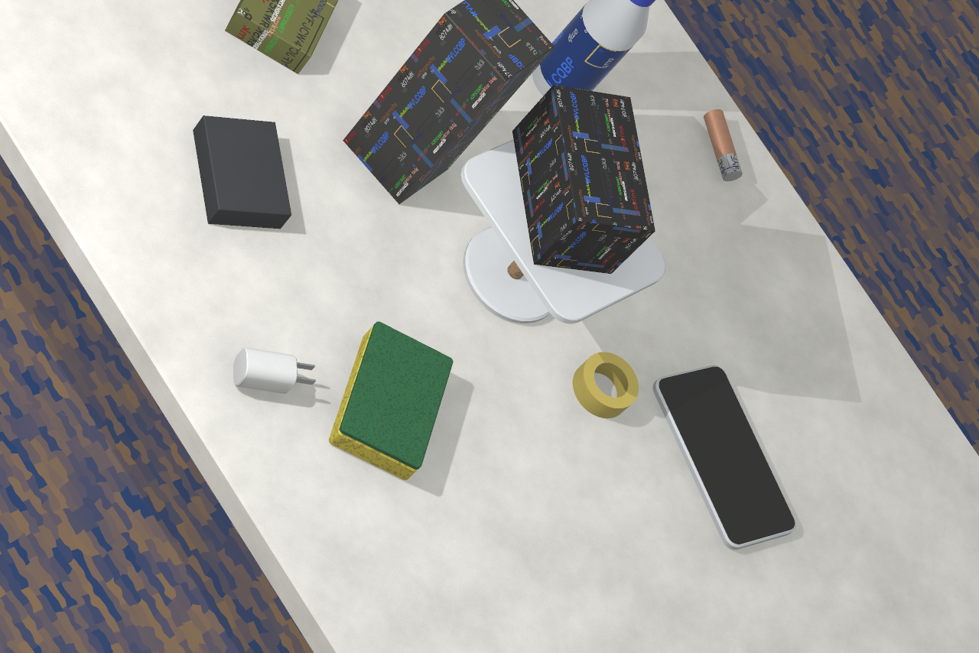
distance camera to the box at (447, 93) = 2.11 meters
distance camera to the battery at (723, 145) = 2.40 meters
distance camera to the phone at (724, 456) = 2.24 meters
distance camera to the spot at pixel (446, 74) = 2.10 meters
